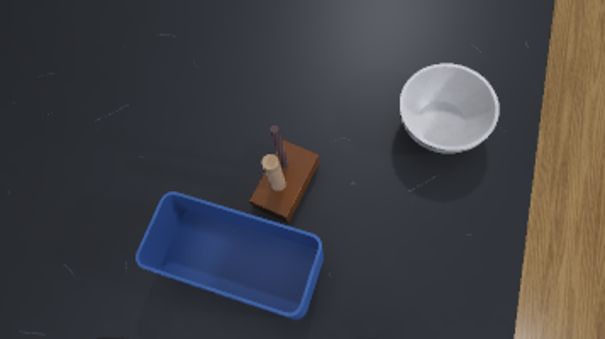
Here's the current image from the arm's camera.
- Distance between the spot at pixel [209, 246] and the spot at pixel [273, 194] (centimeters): 7.1 cm
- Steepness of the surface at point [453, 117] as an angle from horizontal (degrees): 1 deg
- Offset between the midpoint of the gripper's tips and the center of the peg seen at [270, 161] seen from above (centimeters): 13.4 cm
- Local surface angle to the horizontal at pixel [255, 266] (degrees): 0 deg
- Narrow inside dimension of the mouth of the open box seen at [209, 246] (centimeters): 5.7 cm
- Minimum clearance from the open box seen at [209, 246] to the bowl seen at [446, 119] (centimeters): 11.8 cm
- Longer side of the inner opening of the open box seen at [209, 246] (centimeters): 12.6 cm
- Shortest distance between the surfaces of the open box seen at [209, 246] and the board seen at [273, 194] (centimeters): 1.2 cm
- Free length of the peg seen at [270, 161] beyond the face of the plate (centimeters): 4.7 cm
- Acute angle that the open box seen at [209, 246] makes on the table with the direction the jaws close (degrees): 17 deg
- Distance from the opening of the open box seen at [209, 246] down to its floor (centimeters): 4.3 cm
